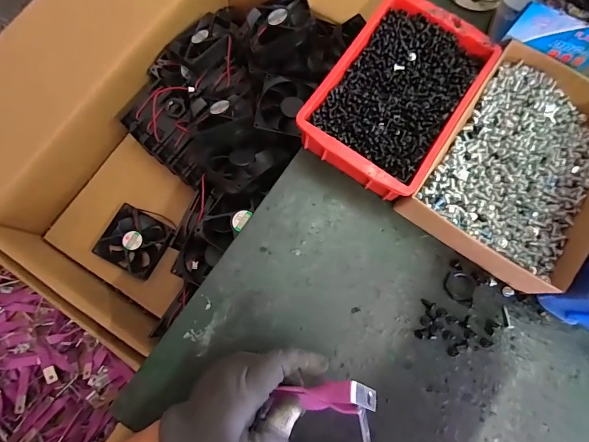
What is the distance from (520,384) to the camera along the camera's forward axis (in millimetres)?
361

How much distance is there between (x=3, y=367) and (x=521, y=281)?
0.774 meters

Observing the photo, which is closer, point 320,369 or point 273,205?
point 320,369

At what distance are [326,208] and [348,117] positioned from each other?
0.317ft

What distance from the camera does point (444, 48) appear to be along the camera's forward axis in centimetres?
37.3

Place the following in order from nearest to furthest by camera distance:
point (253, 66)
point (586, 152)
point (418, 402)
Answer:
point (418, 402) < point (586, 152) < point (253, 66)

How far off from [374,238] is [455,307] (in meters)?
0.106

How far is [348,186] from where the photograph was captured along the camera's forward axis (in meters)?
0.394

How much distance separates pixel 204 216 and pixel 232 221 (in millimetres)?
40

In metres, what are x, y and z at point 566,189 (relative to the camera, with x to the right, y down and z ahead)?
(0.291, -0.034, 0.385)

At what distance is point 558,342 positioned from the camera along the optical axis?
36.8 cm

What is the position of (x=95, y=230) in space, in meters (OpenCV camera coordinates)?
(-0.319, 0.015, 0.582)

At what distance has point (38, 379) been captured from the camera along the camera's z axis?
0.616 meters

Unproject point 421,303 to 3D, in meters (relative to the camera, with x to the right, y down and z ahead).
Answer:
(0.130, 0.085, 0.371)

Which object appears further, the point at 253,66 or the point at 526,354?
the point at 253,66

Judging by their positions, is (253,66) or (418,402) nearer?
(418,402)

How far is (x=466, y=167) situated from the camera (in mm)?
374

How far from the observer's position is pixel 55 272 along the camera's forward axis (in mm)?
519

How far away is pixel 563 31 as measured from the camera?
1.122 feet

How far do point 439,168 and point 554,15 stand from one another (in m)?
0.173

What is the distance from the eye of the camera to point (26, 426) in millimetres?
582

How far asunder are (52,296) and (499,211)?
0.553 m

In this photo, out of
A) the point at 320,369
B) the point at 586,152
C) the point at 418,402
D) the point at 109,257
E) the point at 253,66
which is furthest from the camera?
the point at 109,257
